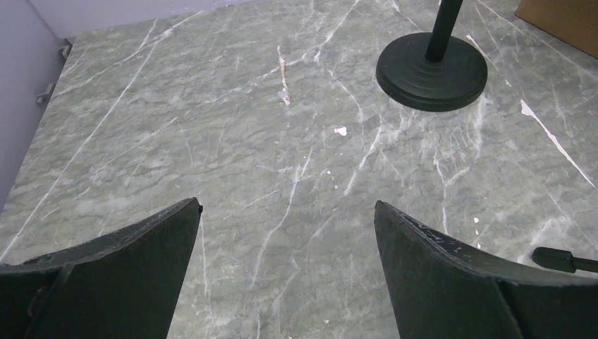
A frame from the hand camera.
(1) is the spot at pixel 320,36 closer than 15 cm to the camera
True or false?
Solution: False.
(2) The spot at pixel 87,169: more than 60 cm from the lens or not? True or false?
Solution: False.
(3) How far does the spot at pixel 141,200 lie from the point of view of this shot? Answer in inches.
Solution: Roughly 10.7 in.
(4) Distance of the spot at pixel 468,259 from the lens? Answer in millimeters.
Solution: About 79 mm.
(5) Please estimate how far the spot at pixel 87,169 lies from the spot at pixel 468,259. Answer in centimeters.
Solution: About 33.2 cm.
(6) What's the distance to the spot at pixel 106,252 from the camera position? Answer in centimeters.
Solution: Approximately 8.1 cm.
